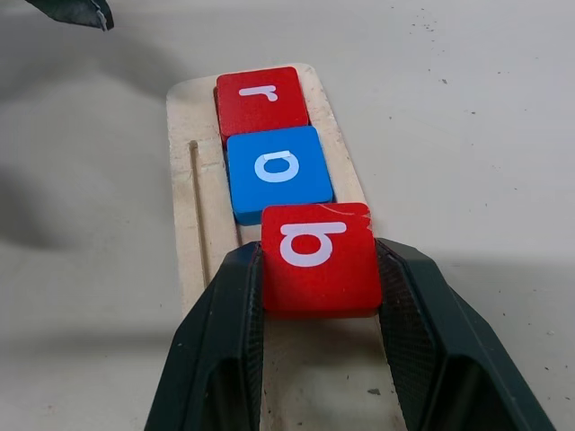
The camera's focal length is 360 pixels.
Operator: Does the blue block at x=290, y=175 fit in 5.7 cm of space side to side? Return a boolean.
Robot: true
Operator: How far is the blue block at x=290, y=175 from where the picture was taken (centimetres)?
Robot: 10.7 cm
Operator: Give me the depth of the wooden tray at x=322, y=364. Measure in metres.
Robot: 0.089 m
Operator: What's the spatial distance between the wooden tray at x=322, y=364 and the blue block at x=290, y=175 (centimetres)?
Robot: 5.3 cm
